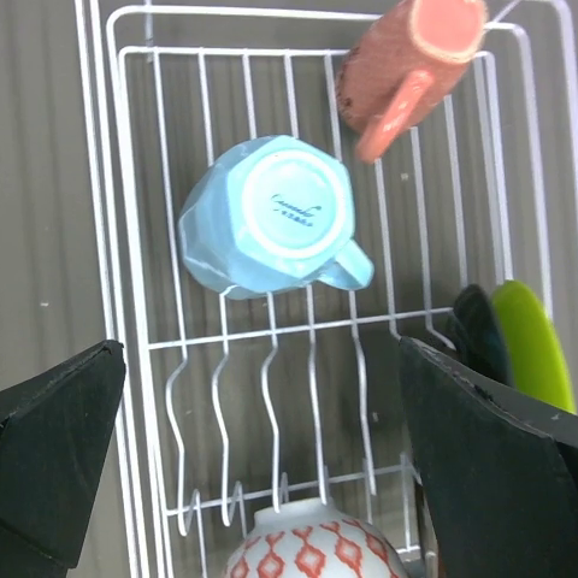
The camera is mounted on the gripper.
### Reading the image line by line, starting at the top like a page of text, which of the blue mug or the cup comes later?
The blue mug

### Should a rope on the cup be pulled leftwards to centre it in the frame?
Yes

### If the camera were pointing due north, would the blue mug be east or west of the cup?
West

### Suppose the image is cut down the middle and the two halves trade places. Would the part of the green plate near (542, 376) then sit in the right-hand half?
No

